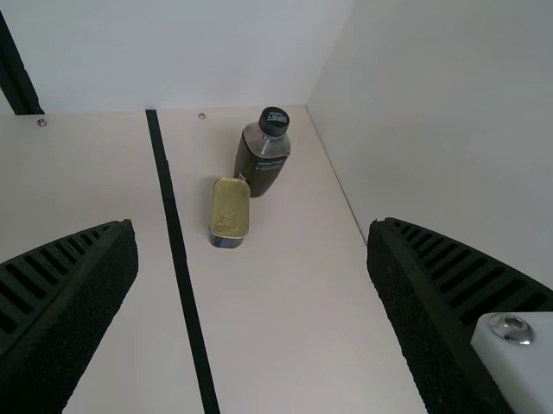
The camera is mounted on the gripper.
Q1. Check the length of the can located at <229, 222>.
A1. 0.107 m.

